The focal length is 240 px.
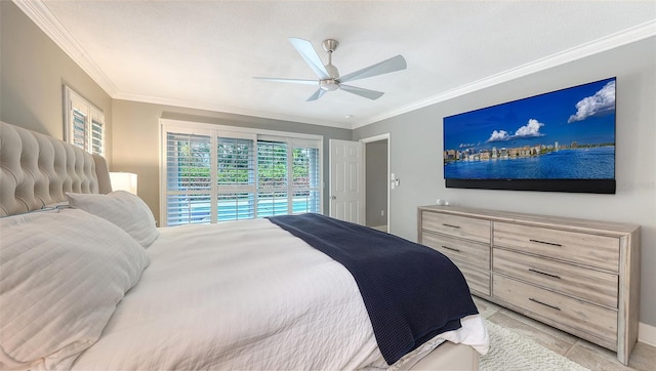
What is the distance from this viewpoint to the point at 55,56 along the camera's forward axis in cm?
193

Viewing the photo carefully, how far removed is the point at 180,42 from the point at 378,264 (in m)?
2.36

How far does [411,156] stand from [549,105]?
1.76m

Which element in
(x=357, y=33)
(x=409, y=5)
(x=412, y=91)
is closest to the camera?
(x=409, y=5)

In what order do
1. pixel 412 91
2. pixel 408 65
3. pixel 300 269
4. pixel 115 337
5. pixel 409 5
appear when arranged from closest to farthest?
pixel 115 337, pixel 300 269, pixel 409 5, pixel 408 65, pixel 412 91

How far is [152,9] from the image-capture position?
1.66 m

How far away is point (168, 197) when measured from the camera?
3545mm

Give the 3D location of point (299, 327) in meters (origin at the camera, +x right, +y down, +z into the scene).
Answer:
(-0.11, 0.55, 0.93)

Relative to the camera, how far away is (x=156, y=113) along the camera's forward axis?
3484 mm

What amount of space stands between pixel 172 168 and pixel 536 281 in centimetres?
449

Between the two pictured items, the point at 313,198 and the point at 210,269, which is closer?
the point at 210,269

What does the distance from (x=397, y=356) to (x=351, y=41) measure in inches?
85.6

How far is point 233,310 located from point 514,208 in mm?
2955

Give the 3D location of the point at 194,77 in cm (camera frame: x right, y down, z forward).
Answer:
(-152, -123, 275)

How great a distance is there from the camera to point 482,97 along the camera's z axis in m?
2.91

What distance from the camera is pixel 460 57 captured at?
2.32 m

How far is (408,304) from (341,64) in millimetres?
2189

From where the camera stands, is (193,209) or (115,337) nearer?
(115,337)

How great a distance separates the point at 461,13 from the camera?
1.70 metres

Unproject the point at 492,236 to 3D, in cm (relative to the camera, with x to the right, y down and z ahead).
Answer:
(160, 49, 234)

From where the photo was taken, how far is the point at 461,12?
169 cm

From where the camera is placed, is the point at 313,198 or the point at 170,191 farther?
the point at 313,198

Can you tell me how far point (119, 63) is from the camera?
242 centimetres
